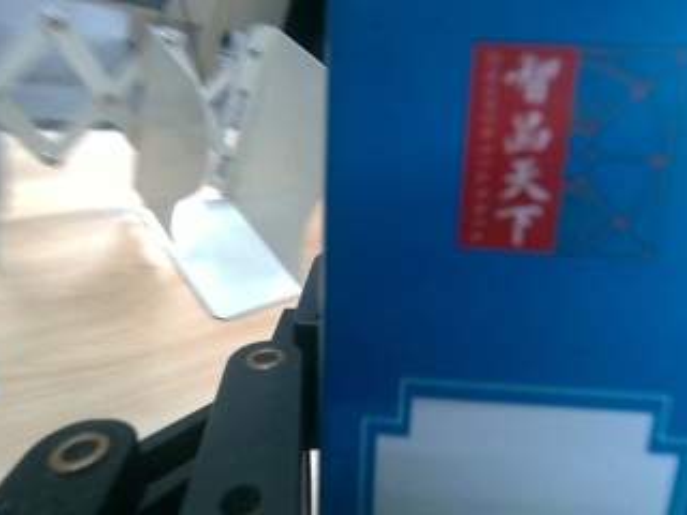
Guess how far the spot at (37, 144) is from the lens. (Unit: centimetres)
Approx. 33 cm
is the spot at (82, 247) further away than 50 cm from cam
No
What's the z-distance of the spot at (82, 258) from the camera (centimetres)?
Approx. 35 cm
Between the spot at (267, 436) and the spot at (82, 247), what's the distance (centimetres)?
Approx. 35 cm
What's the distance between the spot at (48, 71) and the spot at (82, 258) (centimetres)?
Approx. 163 cm
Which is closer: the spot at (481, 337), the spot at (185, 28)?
The spot at (481, 337)
